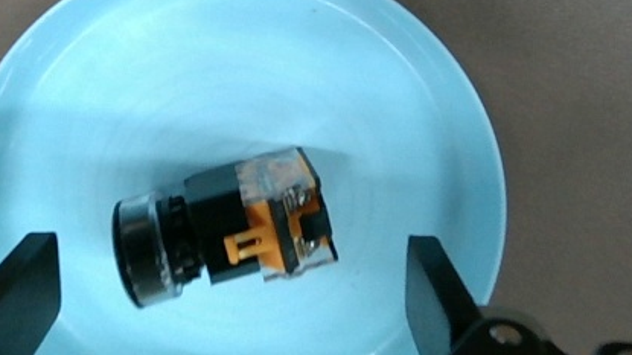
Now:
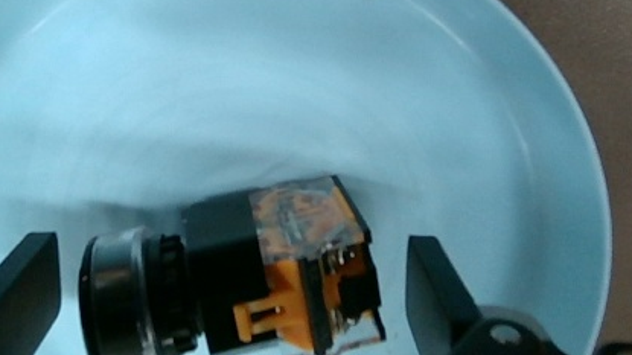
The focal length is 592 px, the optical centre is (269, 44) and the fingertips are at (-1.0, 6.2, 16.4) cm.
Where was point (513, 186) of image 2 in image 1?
[433, 147]
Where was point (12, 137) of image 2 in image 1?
[55, 130]
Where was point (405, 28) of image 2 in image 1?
[344, 32]
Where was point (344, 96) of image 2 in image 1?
[303, 87]
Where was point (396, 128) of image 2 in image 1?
[344, 108]
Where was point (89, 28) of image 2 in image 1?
[107, 46]
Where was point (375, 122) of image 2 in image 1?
[327, 105]
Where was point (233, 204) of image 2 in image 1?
[223, 171]
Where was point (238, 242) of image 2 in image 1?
[226, 194]
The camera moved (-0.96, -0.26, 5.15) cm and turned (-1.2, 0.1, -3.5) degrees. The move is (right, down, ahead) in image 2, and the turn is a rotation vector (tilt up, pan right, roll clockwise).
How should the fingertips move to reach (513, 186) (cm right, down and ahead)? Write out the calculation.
Same point in image 1: (433, 147)
Lens distortion: small
With the camera's turn undone = (433, 147) rotated by (1.2, -0.1, 3.5) degrees = (425, 144)
Disparity in x = 425 − 513 = -88 px
Pixels from centre = 425 − 269 = 156 px
Depth = (focal length × move right − pixels from centre × move ahead) ÷ disparity = (592 × (-0.96) − 156 × 5.15) ÷ (-88) = (-568.32 − 803.4) ÷ (-88) = -1371.72 ÷ (-88) = 15.6 cm
Right of the camera = (x − centre x) × depth ÷ focal length = (513 − 269) × 15.6 ÷ 592 = 6.4 cm
Down from the camera = (y − centre y) × depth ÷ focal length = (186 − 44) × 15.6 ÷ 592 = 3.7 cm
Offset = (right, down, depth) − fingertips = (6.4, 3.7, 15.6) − (-1.0, 6.2, 16.4) = (7.4, -2.5, -0.8) cm
Is that point where the fingertips would close? no
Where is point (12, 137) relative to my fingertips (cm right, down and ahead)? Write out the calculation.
Same point in image 1: (55, 130)
Lens distortion: small
With the camera's turn undone = (55, 130) rotated by (1.2, -0.1, 3.5) degrees = (50, 104)
Disparity in x = 50 − 12 = 38 px
Pixels from centre = 50 − 269 = -219 px
Depth = (focal length × move right − pixels from centre × move ahead) ÷ disparity = (592 × (-0.96) − (-219) × 5.15) ÷ 38 = (-568.32 − (-1127.85)) ÷ 38 = 559.53 ÷ 38 = 14.7 cm
Right of the camera = (x − centre x) × depth ÷ focal length = (12 − 269) × 14.7 ÷ 592 = -6.4 cm
Down from the camera = (y − centre y) × depth ÷ focal length = (137 − 44) × 14.7 ÷ 592 = 2.3 cm
Offset = (right, down, depth) − fingertips = (-6.4, 2.3, 14.7) − (-1.0, 6.2, 16.4) = (-5.4, -3.9, -1.7) cm
Is that point where the fingertips would close? no
